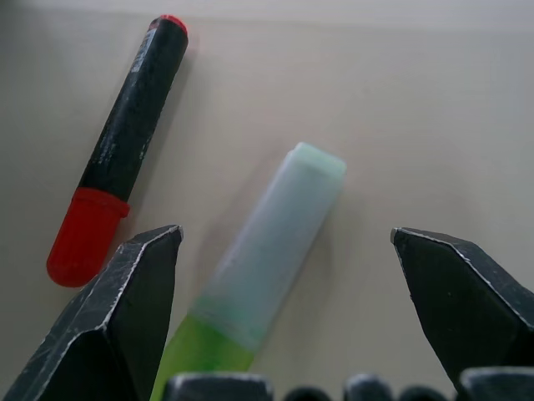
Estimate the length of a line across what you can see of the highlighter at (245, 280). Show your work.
Actual size ≈ 2.6 cm
Edges: (220, 264), (282, 303)
Size in the image = √((282 − 220)² + (303 − 264)²) = 73 px
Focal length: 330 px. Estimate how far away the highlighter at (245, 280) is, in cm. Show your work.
Distance from the camera = focal length × actual size ÷ size in the image = 330 × 2.6 ÷ 73 = 11.8 cm
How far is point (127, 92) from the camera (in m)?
0.14
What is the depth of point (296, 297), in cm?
12.1
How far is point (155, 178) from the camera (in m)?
0.14
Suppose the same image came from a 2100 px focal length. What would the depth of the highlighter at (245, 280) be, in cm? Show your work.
Distance from the camera = focal length × actual size ÷ size in the image = 2100 × 2.6 ÷ 73 = 74.8 cm
